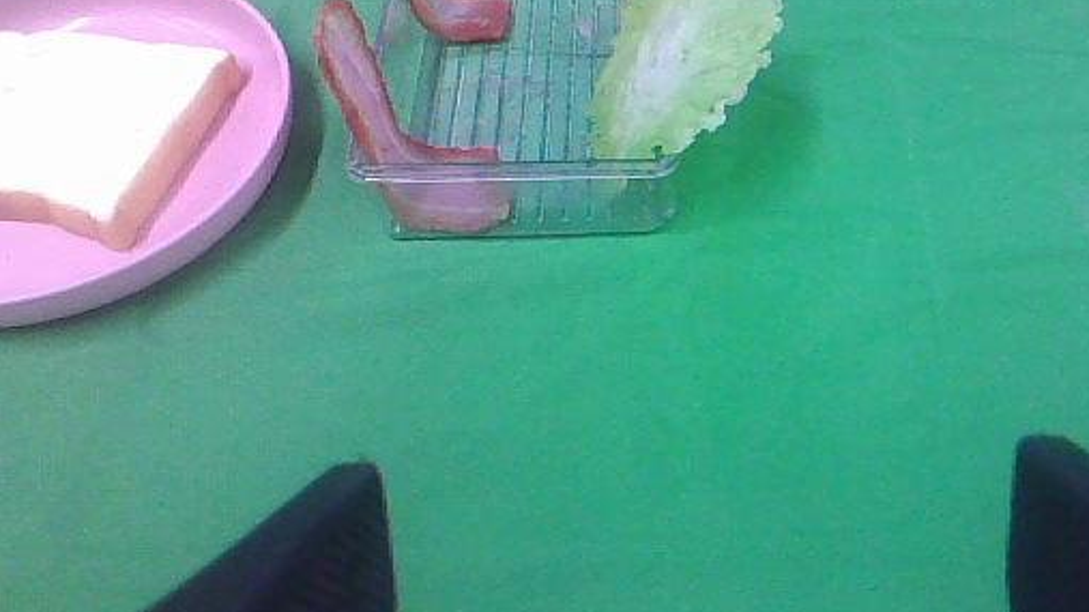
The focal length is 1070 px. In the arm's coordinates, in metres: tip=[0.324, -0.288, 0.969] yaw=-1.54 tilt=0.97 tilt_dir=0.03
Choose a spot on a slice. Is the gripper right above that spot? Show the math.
Slice: at (106, 117)
Going straight down, the gripper lands: below the picture
Offset right in the picture ≈ -0.234 m
Offset up in the picture ≈ 0.261 m
Picture right, in the arm's axes = (cos(yaw), sin(yaw)) = (cos(-1.54), sin(-1.54)) = (0.031, -1.000)
Picture up, in the arm's axes = (-sin(yaw), cos(yaw)) = (1.000, 0.031)
Move = offset right × picture right + offset up × picture up = -0.234 × (0.031, -1.000) + 0.261 × (1.000, 0.031) = (0.254, 0.242) m
New position = tip + move = (0.324, -0.288) + (0.254, 0.242) = (0.578, -0.046) m
Distance to move = √(0.254² + 0.242²) = 0.351 m
Lined up (within 0.02 m)? 0.351 ≥ 0.02, so no
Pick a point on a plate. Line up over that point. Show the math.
Plate: at (56, 273)
Going straight down, the gripper lands: below the picture
Offset right in the picture ≈ -0.241 m
Offset up in the picture ≈ 0.194 m
Picture right, in the arm's axes = (cos(yaw), sin(yaw)) = (cos(-1.54), sin(-1.54)) = (0.031, -1.000)
Picture up, in the arm's axes = (-sin(yaw), cos(yaw)) = (1.000, 0.031)
Move = offset right × picture right + offset up × picture up = -0.241 × (0.031, -1.000) + 0.194 × (1.000, 0.031) = (0.187, 0.247) m
New position = tip + move = (0.324, -0.288) + (0.187, 0.247) = (0.511, -0.041) m
Distance to move = √(0.187² + 0.247²) = 0.310 m
Lined up before the move (within 0.02 m)? 0.310 ≥ 0.02, so no
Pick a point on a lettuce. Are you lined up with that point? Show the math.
Lettuce: at (701, 20)
Going straight down, the gripper lands: below the picture
Offset right in the picture ≈ 0.015 m
Offset up in the picture ≈ 0.291 m
Picture right, in the arm's axes = (cos(yaw), sin(yaw)) = (cos(-1.54), sin(-1.54)) = (0.031, -1.000)
Picture up, in the arm's axes = (-sin(yaw), cos(yaw)) = (1.000, 0.031)
Move = offset right × picture right + offset up × picture up = 0.015 × (0.031, -1.000) + 0.291 × (1.000, 0.031) = (0.291, -0.006) m
New position = tip + move = (0.324, -0.288) + (0.291, -0.006) = (0.615, -0.294) m
Distance to move = √(0.291² + (-0.006)²) = 0.291 m
Lined up (within 0.02 m)? 0.291 ≥ 0.02, so no
